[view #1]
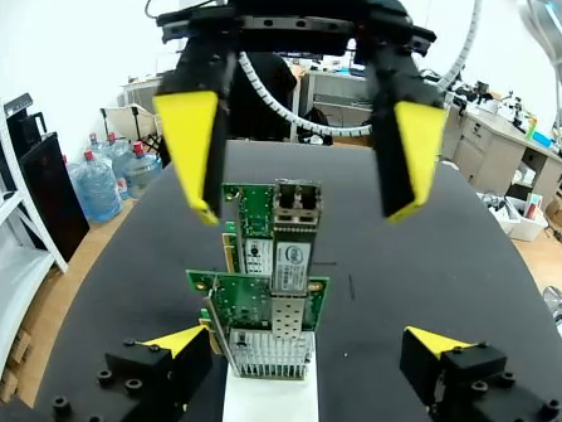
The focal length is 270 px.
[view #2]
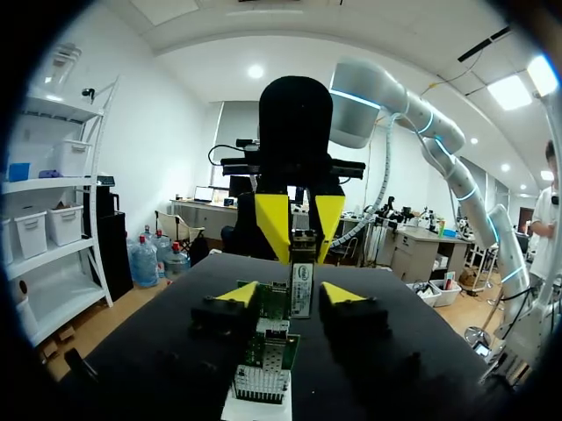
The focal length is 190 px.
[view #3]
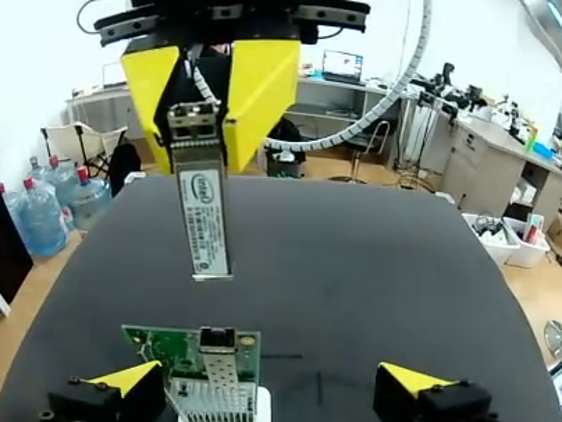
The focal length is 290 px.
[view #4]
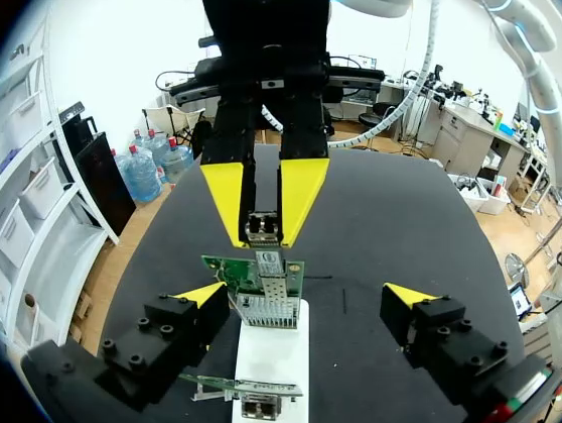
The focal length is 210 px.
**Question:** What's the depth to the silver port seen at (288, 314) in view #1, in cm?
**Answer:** About 12.4 centimeters.

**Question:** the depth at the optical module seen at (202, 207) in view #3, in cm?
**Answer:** Roughly 8.3 centimeters from the viewpoint.

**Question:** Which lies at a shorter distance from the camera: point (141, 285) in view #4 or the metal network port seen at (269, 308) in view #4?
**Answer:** The metal network port seen at (269, 308) in view #4 is closest.

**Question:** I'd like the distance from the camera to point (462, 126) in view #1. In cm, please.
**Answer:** About 164.9 centimeters.

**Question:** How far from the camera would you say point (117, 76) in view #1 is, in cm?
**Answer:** Roughly 197.6 centimeters.

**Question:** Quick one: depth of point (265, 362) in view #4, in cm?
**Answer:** Roughly 19.0 centimeters.

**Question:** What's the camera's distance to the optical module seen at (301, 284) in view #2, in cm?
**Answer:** That's 10.1 centimeters.

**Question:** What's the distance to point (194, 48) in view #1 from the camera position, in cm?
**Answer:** It's 9.6 centimeters away.

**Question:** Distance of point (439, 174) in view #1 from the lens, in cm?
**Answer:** The depth is 54.1 centimeters.

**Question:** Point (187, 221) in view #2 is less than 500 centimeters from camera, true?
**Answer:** yes

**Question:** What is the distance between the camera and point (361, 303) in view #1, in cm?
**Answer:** Around 27.2 centimeters.

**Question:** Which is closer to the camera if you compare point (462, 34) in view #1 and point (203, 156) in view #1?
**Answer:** Point (203, 156) in view #1, I think.

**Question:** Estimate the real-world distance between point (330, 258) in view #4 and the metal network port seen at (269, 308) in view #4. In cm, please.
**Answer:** They're about 15.7 centimeters apart.

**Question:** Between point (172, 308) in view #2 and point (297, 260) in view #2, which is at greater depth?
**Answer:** Point (172, 308) in view #2, I'd say.

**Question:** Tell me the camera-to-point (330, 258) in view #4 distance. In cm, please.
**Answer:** Somewhere near 30.1 centimeters.

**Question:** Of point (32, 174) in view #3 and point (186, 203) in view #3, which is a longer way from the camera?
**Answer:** Point (32, 174) in view #3 is more distant.

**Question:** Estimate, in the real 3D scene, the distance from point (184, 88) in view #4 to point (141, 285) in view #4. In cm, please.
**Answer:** Close to 29.0 centimeters.

